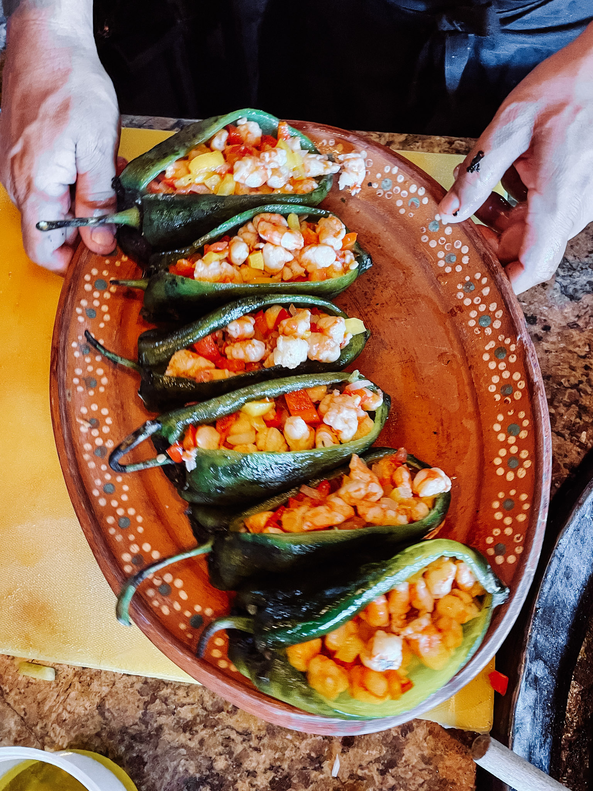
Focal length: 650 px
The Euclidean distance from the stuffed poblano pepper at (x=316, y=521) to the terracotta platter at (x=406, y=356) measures 135 mm.
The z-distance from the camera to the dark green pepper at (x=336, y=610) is 313 mm.
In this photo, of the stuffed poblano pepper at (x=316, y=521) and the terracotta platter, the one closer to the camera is the stuffed poblano pepper.
